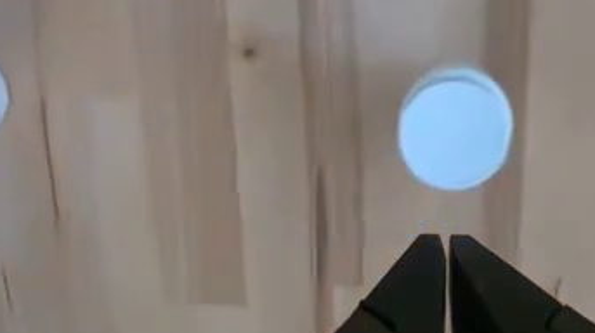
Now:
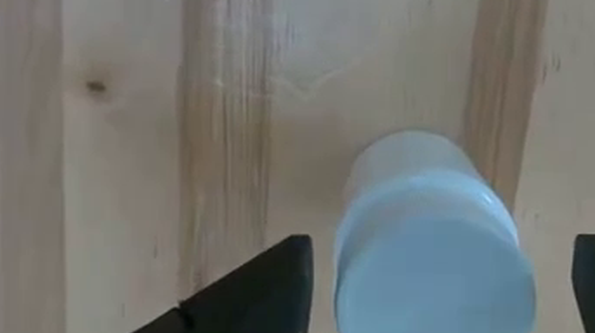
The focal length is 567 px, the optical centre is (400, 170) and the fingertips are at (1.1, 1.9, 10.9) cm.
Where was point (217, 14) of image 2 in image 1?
[320, 4]
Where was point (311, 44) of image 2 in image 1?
[379, 17]
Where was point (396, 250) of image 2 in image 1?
[429, 106]
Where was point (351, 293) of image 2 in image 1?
[406, 135]
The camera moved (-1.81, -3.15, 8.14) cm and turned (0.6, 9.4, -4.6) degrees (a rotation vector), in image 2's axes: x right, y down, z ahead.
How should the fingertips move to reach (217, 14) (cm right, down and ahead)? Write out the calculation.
In image 1: (320, 4)
Lens distortion: small
Corrected for the turn = (320, 4) rotated by (-0.6, -9.4, 4.6) degrees = (237, -5)
Parallax in x = 237 - 217 = 20 px
Pixels from centre = 237 - 400 = -163 px
Depth = (focal length * move right - pixels from centre * move ahead) / parallax = (567 * (-1.81) - (-163) * 8.14) / 20 = (-1026.27 - (-1326.82)) / 20 = 300.55 / 20 = 15.0 cm
Right of the camera = (x - centre x) * depth / focal length = (217 - 400) * 15.0 / 567 = -4.8 cm
Down from the camera = (y - centre y) * depth / focal length = (14 - 170) * 15.0 / 567 = -4.1 cm
Offset = (right, down, depth) - fingertips = (-4.8, -4.1, 15.0) - (1.1, 1.9, 10.9) = (-5.9, -6.0, 4.1) cm
Would the fingertips close on that exact spot? no
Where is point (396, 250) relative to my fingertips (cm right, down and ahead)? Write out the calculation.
In image 1: (429, 106)
Lens distortion: small
Corrected for the turn = (429, 106) rotated by (-0.6, -9.4, 4.6) degrees = (341, 111)
Parallax in y = 111 - 250 = -139 px
Pixels from centre = 111 - 170 = -59 px
Depth = (focal length * move down - pixels from centre * move ahead) / parallax = (567 * (-3.15) - (-59) * 8.14) / (-139) = (-1786.05 - (-480.26)) / (-139) = -1305.79 / (-139) = 9.4 cm
Right of the camera = (x - centre x) * depth / focal length = (396 - 400) * 9.4 / 567 = -0.1 cm
Down from the camera = (y - centre y) * depth / focal length = (250 - 170) * 9.4 / 567 = 1.3 cm
Offset = (right, down, depth) - fingertips = (-0.1, 1.3, 9.4) - (1.1, 1.9, 10.9) = (-1.2, -0.6, -1.5) cm
Would the fingertips close on that exact spot? maybe
